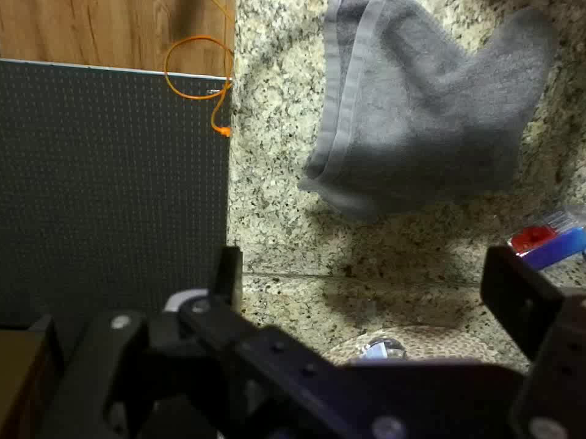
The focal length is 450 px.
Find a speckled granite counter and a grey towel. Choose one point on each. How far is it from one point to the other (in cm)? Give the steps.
Speckled granite counter: at (279, 212), depth ~ 71.4 cm
Grey towel: at (425, 116), depth ~ 62.4 cm
Difference in the image plane ~ 24.4 cm
Depth difference = 71.4 - 62.4 = 9.0 cm
Distance = sqrt(difference in the image plane**2 + depth difference**2) = sqrt(24.4**2 + 9.0**2) = 26.0 cm
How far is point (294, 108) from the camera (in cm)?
61.3
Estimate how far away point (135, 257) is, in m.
1.791
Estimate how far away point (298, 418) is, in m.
0.079
